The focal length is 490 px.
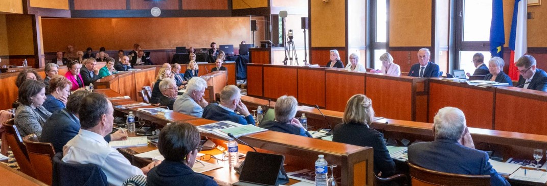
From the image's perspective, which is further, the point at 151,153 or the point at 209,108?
the point at 209,108

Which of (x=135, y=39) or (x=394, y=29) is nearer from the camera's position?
(x=394, y=29)

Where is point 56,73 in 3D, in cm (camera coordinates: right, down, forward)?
(-351, -31, 791)

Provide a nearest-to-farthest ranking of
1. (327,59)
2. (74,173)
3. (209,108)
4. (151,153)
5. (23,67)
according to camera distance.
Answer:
(74,173) < (151,153) < (209,108) < (23,67) < (327,59)

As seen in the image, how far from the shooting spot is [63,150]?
113 inches

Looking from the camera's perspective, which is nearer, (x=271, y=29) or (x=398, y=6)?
(x=398, y=6)

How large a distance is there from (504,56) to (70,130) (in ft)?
23.0

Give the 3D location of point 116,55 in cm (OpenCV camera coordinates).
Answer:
(-568, -134, 1770)

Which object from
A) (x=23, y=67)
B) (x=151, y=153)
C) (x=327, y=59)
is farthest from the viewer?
(x=327, y=59)

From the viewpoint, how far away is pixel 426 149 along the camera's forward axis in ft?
9.65

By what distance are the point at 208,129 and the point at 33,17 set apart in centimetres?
1124

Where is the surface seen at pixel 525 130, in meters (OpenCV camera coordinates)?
(2.47, 0.37, 4.83)

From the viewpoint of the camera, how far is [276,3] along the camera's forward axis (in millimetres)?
15940

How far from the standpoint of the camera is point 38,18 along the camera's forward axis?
1300cm

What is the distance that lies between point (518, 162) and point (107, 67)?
9.19 meters

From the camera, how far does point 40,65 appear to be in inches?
516

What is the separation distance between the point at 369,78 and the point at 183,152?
19.2ft

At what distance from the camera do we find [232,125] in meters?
3.58

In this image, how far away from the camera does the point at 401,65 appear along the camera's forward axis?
34.3 feet

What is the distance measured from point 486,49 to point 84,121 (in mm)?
7722

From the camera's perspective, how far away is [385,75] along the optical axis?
292 inches

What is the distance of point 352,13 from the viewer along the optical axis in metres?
11.8

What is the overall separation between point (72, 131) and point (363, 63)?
9446mm
